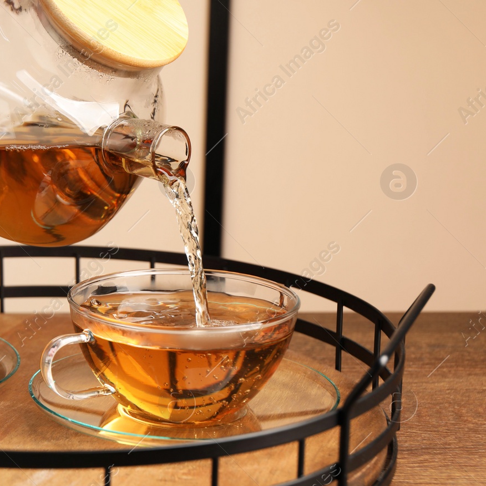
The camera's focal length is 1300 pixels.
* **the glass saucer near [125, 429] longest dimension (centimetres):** 14
